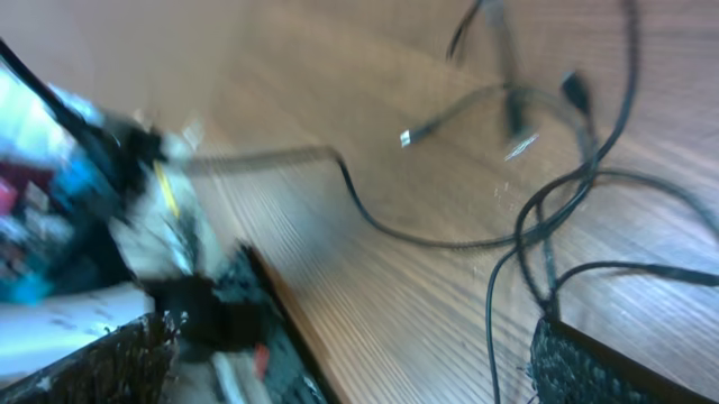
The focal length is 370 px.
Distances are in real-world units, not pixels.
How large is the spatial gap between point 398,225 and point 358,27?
1.061ft

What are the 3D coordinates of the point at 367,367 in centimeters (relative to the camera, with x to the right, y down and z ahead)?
(1.2, 17.7, 38.4)

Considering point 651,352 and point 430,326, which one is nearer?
point 651,352

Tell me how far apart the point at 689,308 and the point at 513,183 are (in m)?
0.146

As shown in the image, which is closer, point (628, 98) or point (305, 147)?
point (628, 98)

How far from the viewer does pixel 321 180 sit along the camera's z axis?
51.3 centimetres

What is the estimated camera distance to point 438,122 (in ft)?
1.319

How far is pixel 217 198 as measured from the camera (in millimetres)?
718

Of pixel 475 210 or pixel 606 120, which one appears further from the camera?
pixel 475 210

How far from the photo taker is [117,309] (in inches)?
13.52

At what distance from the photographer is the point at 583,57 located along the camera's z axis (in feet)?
1.030

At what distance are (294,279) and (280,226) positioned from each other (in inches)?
3.70

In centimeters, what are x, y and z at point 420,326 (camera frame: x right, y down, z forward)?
(6.2, 12.2, 35.4)

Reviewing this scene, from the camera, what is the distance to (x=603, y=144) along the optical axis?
0.286m

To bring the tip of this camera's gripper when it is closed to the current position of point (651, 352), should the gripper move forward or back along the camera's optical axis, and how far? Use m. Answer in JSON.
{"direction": "forward", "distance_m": 0.143}

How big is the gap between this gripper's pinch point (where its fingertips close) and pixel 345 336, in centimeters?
34.1

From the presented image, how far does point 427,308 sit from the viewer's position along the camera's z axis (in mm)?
354

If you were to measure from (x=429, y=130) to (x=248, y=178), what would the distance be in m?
0.371

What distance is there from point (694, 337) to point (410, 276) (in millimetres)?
216

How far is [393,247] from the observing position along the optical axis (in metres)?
0.400

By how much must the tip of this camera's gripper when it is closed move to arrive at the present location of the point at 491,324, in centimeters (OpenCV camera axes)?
(11.4, 7.0, 21.1)

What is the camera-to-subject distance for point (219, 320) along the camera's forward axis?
1.291 feet

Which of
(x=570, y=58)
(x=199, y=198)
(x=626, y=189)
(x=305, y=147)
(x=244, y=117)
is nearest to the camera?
(x=626, y=189)

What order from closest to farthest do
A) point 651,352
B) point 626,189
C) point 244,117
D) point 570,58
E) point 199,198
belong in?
point 651,352 → point 626,189 → point 570,58 → point 244,117 → point 199,198

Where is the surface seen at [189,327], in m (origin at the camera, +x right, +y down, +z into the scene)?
(-0.166, 0.126, 0.361)

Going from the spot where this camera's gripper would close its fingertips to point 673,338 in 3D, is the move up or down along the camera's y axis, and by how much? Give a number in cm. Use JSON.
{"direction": "down", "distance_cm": 5.4}

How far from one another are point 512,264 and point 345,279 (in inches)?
7.76
